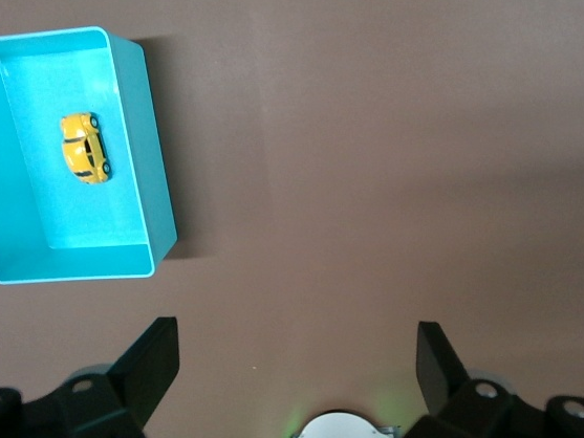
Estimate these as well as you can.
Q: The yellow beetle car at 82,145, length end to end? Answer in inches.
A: Judging from the image, the yellow beetle car at 82,145 is about 4.0 inches long.
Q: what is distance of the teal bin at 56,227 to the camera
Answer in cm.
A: The teal bin at 56,227 sits 65.4 centimeters from the camera.
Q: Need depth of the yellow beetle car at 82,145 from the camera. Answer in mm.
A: The range from the camera to the yellow beetle car at 82,145 is 577 millimeters.
